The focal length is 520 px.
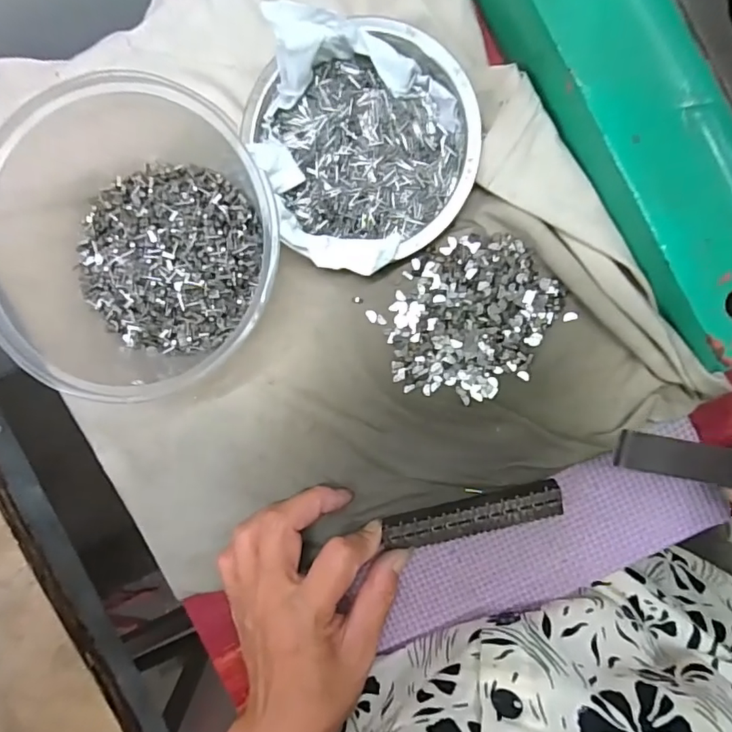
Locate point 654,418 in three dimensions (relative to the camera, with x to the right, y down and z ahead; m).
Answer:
(0.156, 0.028, 0.283)

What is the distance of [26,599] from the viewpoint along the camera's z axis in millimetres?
278

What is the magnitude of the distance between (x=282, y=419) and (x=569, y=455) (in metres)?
0.160

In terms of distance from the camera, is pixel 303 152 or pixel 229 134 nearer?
pixel 229 134

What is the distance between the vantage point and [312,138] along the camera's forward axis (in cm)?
28.5

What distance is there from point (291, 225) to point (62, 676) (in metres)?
0.277

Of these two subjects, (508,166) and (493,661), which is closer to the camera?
(493,661)

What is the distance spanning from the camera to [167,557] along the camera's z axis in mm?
309

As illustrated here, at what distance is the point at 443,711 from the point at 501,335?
0.585ft

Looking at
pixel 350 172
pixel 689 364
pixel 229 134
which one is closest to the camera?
pixel 229 134

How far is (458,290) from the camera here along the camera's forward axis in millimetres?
280

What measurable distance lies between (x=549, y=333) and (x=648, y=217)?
73 millimetres

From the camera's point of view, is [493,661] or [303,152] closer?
[493,661]

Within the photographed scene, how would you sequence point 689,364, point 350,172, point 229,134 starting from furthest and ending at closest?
point 350,172
point 689,364
point 229,134

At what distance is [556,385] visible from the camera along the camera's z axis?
28.4 centimetres

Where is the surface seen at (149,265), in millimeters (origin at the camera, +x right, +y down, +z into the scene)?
(-115, -54, 273)

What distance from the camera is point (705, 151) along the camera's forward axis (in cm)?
23.2

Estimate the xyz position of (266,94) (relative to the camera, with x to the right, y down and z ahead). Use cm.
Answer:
(-5.2, -14.3, 27.3)

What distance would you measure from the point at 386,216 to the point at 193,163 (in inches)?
4.26

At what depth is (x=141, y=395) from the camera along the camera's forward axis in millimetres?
228

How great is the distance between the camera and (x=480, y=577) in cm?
29.7

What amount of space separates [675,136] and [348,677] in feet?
0.966

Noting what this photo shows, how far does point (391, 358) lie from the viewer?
0.951 ft
